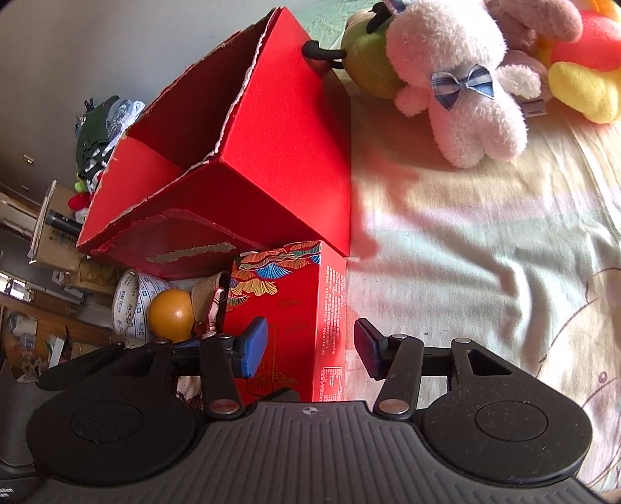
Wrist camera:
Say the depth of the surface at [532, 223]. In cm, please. Somewhere near 13.6 centimeters.
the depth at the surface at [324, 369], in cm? That's 14.4 centimeters.
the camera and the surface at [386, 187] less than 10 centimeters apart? No.
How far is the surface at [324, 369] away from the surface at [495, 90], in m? My estimate is 0.191 meters.
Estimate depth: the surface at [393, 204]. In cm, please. Roughly 18.9 centimeters.
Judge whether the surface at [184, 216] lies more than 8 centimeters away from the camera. Yes.
